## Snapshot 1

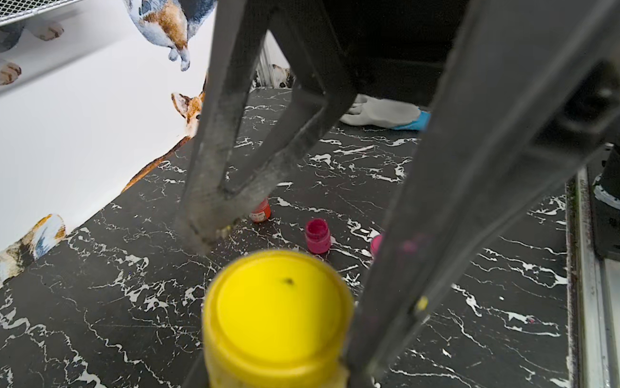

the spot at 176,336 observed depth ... 37.8 centimeters
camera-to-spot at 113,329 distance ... 39.6 centimeters
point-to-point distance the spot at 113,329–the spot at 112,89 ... 44.4 centimeters
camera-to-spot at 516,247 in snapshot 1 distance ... 41.0 centimeters
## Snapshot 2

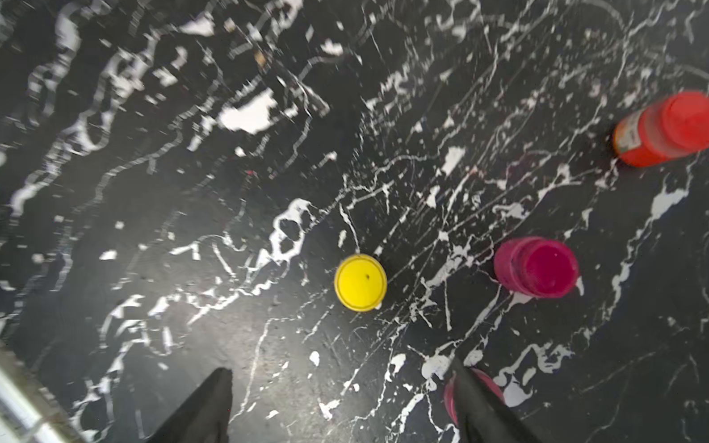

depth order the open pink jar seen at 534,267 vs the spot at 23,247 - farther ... the spot at 23,247
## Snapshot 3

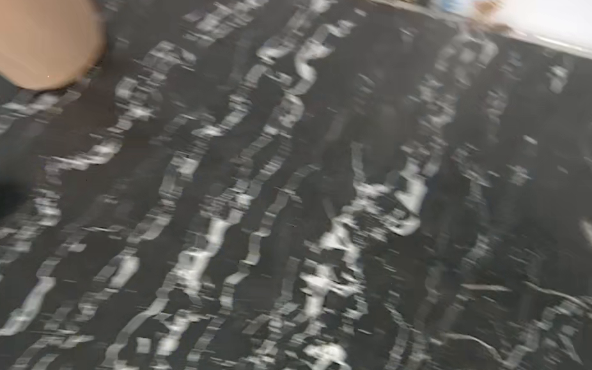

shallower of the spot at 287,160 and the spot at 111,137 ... the spot at 287,160
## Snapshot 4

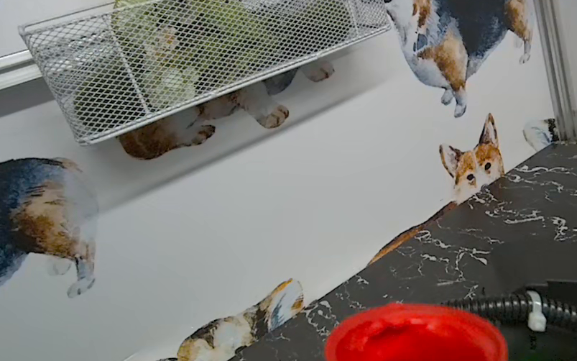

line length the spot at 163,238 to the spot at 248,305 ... 15.4 centimeters
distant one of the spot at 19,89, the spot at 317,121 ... the spot at 317,121
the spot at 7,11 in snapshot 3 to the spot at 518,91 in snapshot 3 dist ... 43.5 centimeters
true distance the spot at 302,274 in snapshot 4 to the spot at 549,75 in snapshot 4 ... 62.8 centimeters
